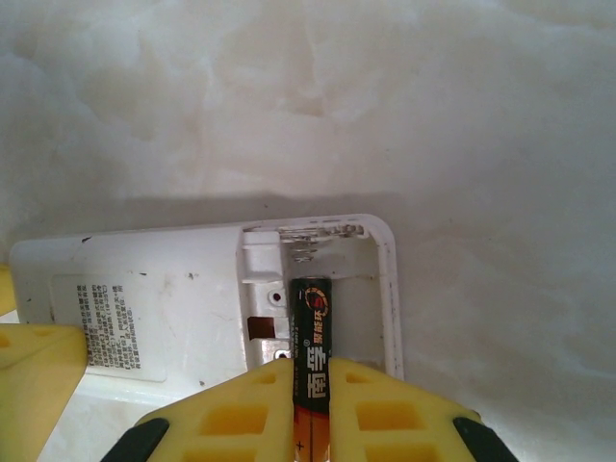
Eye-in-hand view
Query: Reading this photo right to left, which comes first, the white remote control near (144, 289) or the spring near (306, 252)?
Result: the spring
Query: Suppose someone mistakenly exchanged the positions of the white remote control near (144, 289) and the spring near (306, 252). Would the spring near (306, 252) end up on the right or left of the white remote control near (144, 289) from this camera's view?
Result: left
